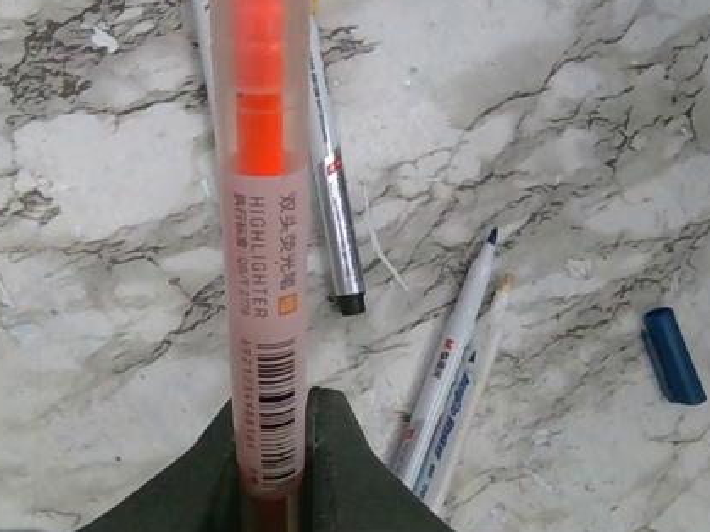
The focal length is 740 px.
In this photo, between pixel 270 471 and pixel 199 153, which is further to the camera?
pixel 199 153

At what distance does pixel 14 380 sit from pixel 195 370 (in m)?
0.059

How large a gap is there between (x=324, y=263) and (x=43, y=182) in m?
0.098

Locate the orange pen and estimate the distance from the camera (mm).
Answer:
[261,153], 77 mm

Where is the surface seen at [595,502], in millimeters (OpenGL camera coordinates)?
(98, -97, -299)

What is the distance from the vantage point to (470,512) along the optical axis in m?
0.282

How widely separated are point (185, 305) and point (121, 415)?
4.3 centimetres

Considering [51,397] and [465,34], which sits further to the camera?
[465,34]

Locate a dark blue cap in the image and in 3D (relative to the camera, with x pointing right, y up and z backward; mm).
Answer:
[671,356], at (126, -37, -297)

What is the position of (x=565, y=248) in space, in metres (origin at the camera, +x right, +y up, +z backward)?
(0.082, 0.007, -0.292)

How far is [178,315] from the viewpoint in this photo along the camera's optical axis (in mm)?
249

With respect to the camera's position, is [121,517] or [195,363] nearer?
[121,517]

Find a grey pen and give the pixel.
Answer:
(327, 185)

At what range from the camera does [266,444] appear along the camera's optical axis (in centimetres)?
9.6

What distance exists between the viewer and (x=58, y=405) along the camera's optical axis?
0.238m

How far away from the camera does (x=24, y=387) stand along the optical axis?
0.234 meters

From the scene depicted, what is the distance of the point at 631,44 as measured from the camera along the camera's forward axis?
29.9 cm

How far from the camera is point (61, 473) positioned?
0.238 metres

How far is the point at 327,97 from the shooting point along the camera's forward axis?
0.847 feet

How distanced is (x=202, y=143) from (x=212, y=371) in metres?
0.078
